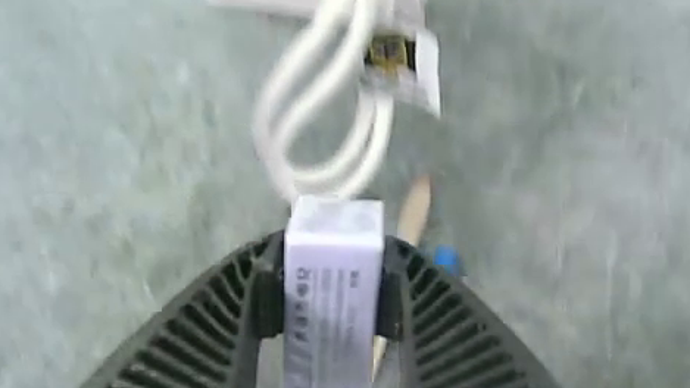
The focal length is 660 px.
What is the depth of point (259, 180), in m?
0.313
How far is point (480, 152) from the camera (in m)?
0.294
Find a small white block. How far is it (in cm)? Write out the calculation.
Position in the image: (330, 369)
Opposite edges: (284, 346), (370, 351)
Size in the image = √((370 − 284)² + (351 − 346)²) = 86 px
Actual size ≈ 1.6 cm
Depth = focal length × actual size ÷ size in the image = 660 × 1.6 ÷ 86 = 12.3 cm
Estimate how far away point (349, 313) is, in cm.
12.0
